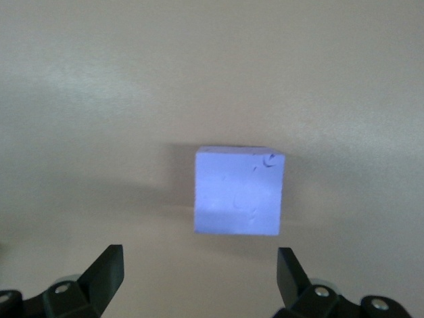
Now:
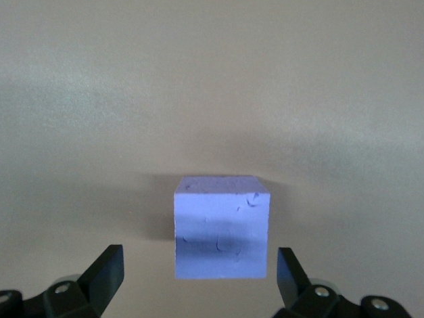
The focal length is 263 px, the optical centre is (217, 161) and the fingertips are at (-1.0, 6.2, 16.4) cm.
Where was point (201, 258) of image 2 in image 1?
[219, 214]
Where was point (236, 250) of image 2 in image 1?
[252, 207]
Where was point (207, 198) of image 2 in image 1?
[225, 157]
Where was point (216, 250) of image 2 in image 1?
[232, 207]
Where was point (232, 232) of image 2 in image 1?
[249, 190]
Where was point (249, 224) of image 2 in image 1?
[264, 183]
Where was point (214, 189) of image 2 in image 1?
[232, 151]
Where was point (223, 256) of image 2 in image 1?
[239, 213]
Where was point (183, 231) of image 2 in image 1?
[203, 188]
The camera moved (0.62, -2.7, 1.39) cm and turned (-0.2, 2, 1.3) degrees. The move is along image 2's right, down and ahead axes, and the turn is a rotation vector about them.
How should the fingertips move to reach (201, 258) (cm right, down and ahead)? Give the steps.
Same point in image 1: (219, 214)
Lens distortion: small
With the camera's turn undone = (219, 214) rotated by (0.2, -2, -1.3) degrees = (211, 213)
Disparity in y = 213 - 258 = -45 px
Pixels from centre = 213 - 161 = 52 px
Depth = (focal length * move down - pixels from centre * move ahead) / disparity = (263 * (-2.7) - 52 * 1.39) / (-45) = (-710.1 - 72.28) / (-45) = -782.38 / (-45) = 17.4 cm
Right of the camera = (x - centre x) * depth / focal length = (201 - 217) * 17.4 / 263 = -1.1 cm
Down from the camera = (y - centre y) * depth / focal length = (258 - 161) * 17.4 / 263 = 6.4 cm
From the fingertips = (right, down, depth) - fingertips = (-1.1, 6.4, 17.4) - (-1.0, 6.2, 16.4) = (-0.1, 0.2, 1.0) cm
If I closed now, would that point be between the fingertips? maybe
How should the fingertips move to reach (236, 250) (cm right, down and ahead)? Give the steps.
Same point in image 1: (252, 207)
Lens distortion: small
With the camera's turn undone = (252, 207) rotated by (0.2, -2, -1.3) degrees = (244, 205)
Disparity in y = 205 - 250 = -45 px
Pixels from centre = 205 - 161 = 44 px
Depth = (focal length * move down - pixels from centre * move ahead) / disparity = (263 * (-2.7) - 44 * 1.39) / (-45) = (-710.1 - 61.16) / (-45) = -771.26 / (-45) = 17.1 cm
Right of the camera = (x - centre x) * depth / focal length = (236 - 217) * 17.1 / 263 = 1.2 cm
Down from the camera = (y - centre y) * depth / focal length = (250 - 161) * 17.1 / 263 = 5.8 cm
From the fingertips = (right, down, depth) - fingertips = (1.2, 5.8, 17.1) - (-1.0, 6.2, 16.4) = (2.2, -0.4, 0.7) cm
If I closed now, would that point be between the fingertips? maybe
